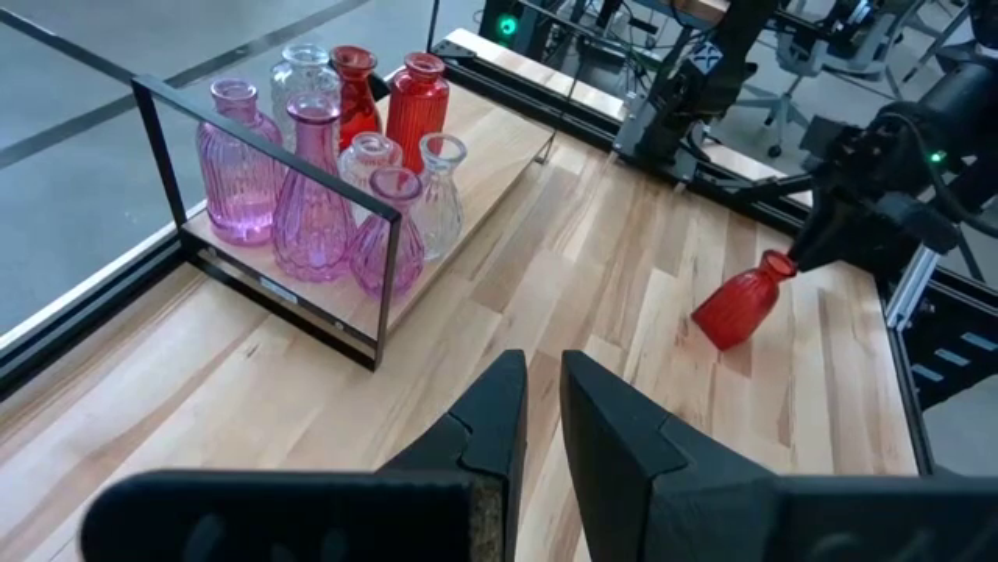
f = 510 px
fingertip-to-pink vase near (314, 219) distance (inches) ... 12.7
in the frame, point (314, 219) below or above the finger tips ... above
